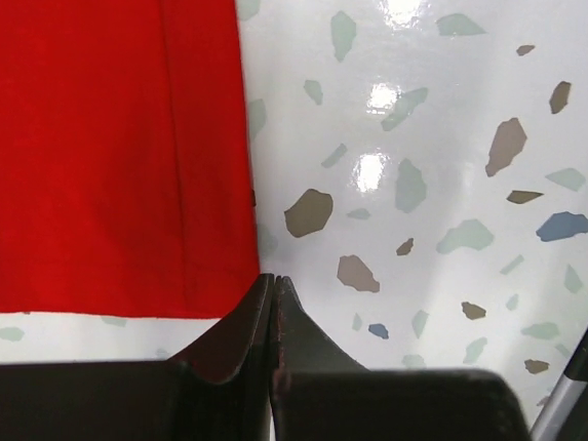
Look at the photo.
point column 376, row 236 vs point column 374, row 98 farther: point column 376, row 236
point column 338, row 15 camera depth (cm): 12
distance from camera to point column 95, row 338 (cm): 18
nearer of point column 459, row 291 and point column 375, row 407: point column 375, row 407
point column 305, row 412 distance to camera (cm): 3
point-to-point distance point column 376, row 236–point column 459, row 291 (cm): 5
